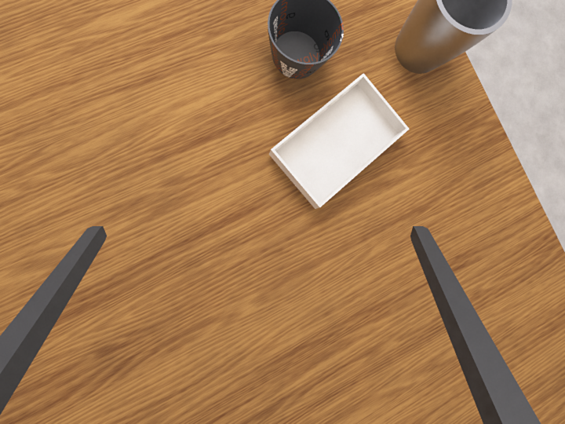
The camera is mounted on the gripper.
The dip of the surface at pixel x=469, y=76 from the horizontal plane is 0 degrees.
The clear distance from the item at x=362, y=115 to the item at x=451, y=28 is 0.05 meters.
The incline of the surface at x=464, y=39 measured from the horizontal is 88 degrees.
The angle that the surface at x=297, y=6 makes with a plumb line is 10 degrees.
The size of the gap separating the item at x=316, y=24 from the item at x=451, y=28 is 0.06 meters.
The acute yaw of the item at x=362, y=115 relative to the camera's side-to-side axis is 41 degrees.
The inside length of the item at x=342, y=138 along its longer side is 0.11 meters.
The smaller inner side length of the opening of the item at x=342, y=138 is 0.06 meters.
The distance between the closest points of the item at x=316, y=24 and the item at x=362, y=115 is 0.03 meters.
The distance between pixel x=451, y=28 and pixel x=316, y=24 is 0.12 meters.
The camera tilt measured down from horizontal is 81 degrees.
